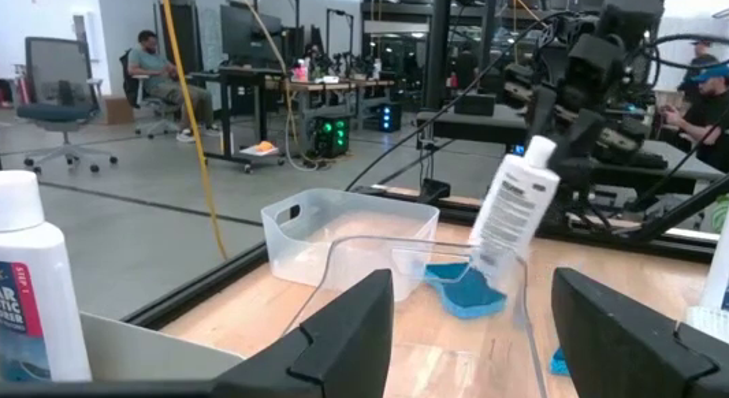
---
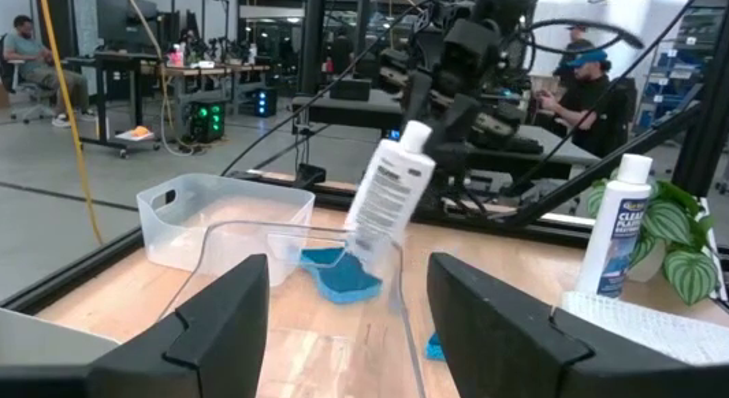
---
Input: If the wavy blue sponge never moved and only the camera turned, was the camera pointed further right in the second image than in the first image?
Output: yes
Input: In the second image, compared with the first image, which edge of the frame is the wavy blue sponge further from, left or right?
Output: right
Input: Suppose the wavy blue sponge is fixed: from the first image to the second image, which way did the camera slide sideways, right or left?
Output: right
